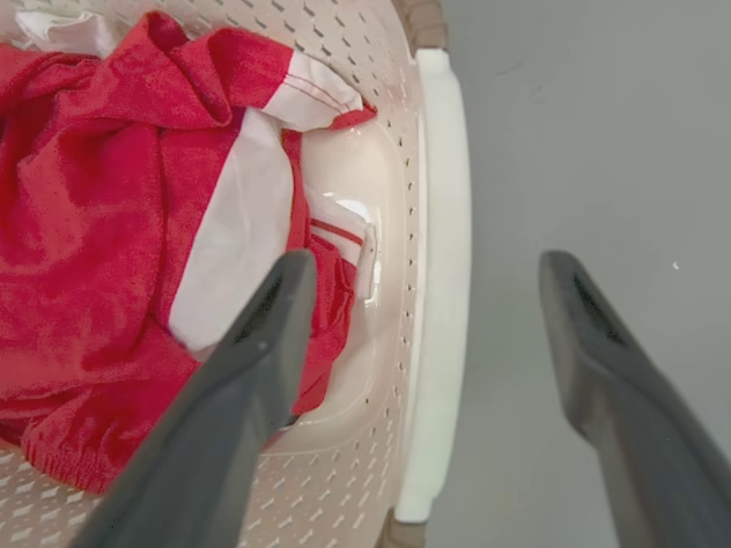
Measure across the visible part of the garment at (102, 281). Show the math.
Real span ≈ 20.8 cm
Opposite edges: (30, 461), (201, 39)
Span in pixels = √((201 - 30)² + (461 - 39)²) = 455 px
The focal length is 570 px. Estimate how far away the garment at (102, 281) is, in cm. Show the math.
Depth = focal length × real span / span in pixels = 570 × 20.8 / 455 = 26.1 cm
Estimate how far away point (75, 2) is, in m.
0.25
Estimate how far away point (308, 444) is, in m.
0.28
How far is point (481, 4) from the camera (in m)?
0.32
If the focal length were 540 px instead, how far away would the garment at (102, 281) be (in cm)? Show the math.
Depth = focal length × real span / span in pixels = 540 × 20.8 / 455 = 24.7 cm
